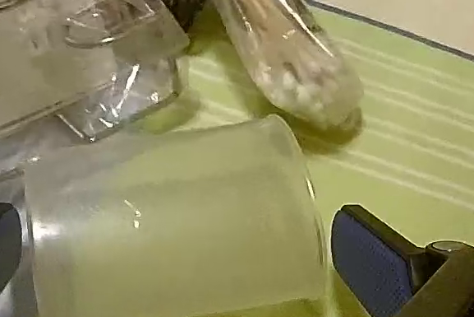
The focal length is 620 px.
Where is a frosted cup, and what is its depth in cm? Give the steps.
Pixel: (188, 224)
Endpoints: (32, 241), (315, 207)
Size in pixels = sqrt((315 - 32)**2 + (241 - 207)**2) = 285 px
Real size ~ 6.4 cm
Depth = focal length * real size / size in pixels = 620 * 6.4 / 285 = 13.9 cm
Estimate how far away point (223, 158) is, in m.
0.143
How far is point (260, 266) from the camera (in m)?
0.133
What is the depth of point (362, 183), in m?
0.194
